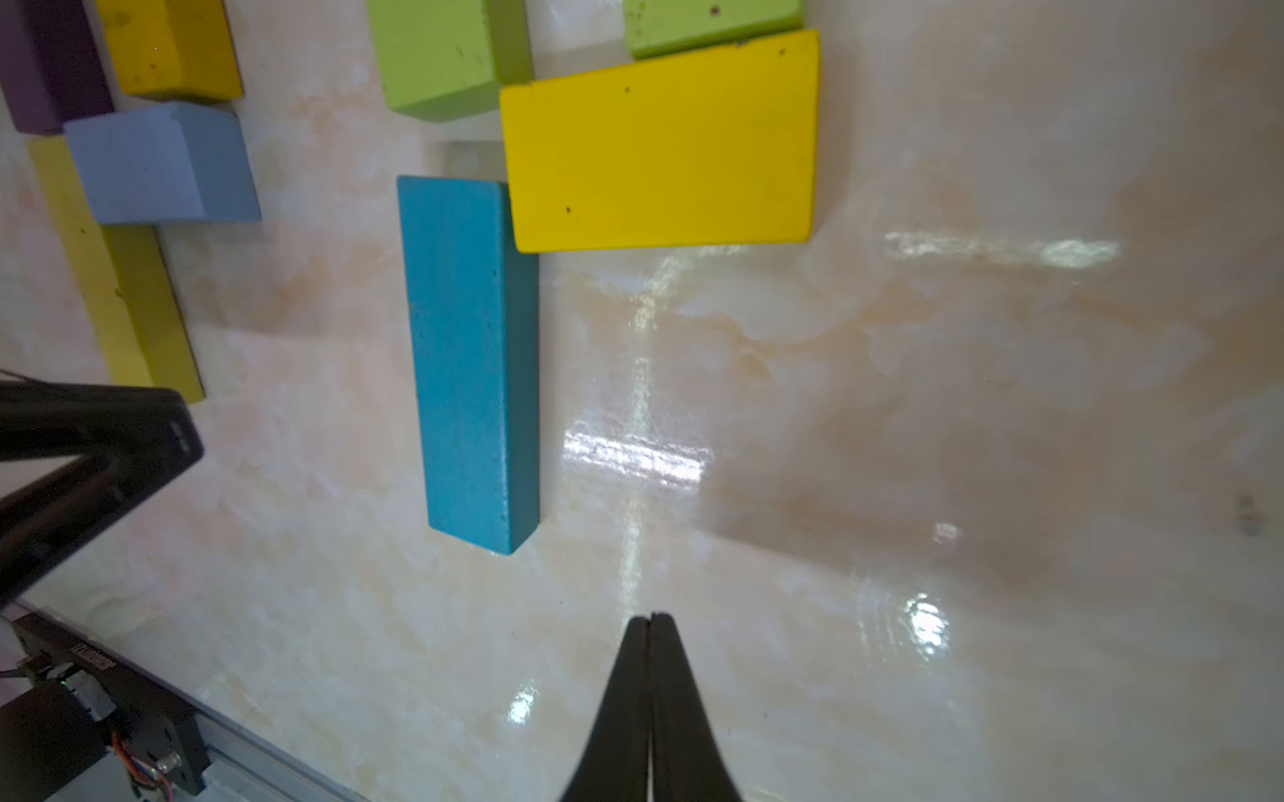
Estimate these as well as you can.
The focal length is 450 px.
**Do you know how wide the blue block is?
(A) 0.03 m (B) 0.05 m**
(A) 0.03 m

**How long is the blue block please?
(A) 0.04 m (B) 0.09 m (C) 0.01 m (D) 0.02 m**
(B) 0.09 m

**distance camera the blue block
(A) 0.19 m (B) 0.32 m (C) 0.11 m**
(C) 0.11 m

